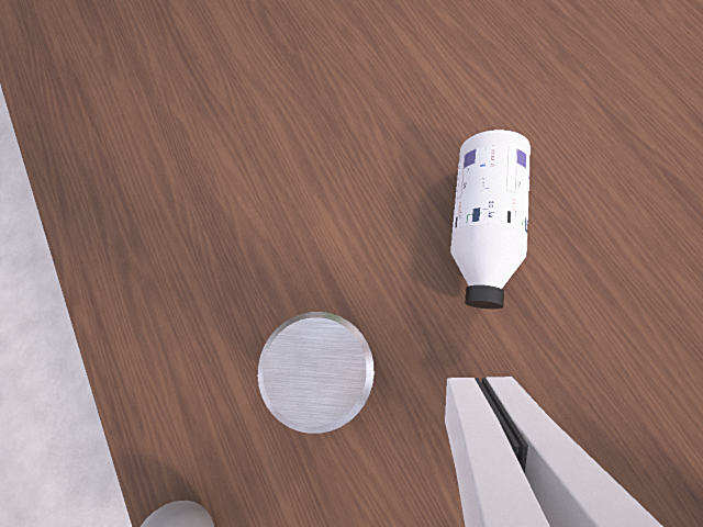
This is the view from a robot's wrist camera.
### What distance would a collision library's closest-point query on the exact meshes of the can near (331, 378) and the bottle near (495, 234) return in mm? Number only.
89

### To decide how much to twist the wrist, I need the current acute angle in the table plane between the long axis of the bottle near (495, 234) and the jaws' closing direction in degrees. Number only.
80

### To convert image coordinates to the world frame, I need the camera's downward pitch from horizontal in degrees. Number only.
73

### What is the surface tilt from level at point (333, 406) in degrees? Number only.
0

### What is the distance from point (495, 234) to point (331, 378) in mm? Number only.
172

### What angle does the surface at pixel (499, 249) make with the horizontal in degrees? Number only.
31

